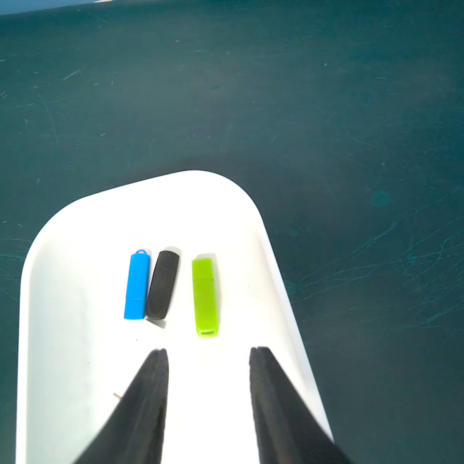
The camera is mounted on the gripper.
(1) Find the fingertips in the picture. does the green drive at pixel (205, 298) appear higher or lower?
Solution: Higher.
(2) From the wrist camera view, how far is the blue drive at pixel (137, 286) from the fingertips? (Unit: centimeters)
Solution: 14.6 cm.
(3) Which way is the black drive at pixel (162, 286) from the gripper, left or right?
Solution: Left.
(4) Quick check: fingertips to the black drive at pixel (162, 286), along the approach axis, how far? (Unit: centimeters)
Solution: 11.9 cm.
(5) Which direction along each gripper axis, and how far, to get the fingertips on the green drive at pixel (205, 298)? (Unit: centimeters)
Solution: 0.2 cm to the right, then 6.3 cm down, then 10.8 cm forward.
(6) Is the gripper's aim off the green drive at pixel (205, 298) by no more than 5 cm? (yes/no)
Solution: No.
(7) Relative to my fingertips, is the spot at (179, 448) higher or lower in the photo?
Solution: Lower.
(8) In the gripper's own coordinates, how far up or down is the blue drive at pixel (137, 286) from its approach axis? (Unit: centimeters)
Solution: 6.0 cm down.
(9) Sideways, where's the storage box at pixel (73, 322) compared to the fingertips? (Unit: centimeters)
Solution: 10.4 cm to the left.
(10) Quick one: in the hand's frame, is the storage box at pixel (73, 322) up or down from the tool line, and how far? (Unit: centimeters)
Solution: 7.1 cm down.
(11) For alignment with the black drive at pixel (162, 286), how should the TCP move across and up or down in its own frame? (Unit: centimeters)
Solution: 3.6 cm to the left, then 6.0 cm down.
